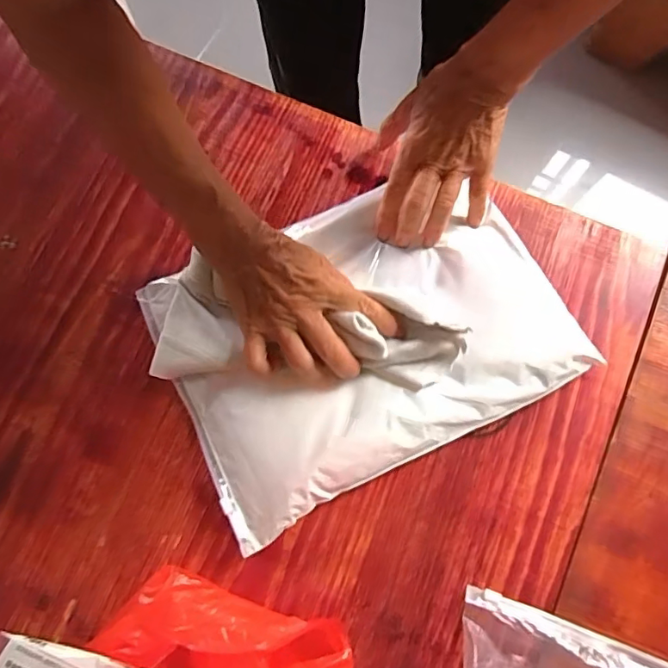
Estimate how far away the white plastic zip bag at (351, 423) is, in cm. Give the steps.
Endpoints: (191, 421), (522, 240)
Real size ~ 30.5 cm
Apparent size = sqrt((522 - 191)**2 + (421 - 240)**2) = 377 px
Focal length ~ 530 px
Depth = focal length * real size / apparent size = 530 * 30.5 / 377 = 42.9 cm
